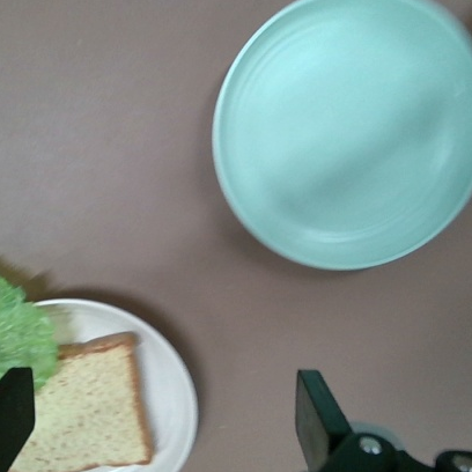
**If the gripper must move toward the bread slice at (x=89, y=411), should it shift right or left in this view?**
left

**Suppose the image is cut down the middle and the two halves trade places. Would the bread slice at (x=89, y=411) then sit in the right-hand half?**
yes

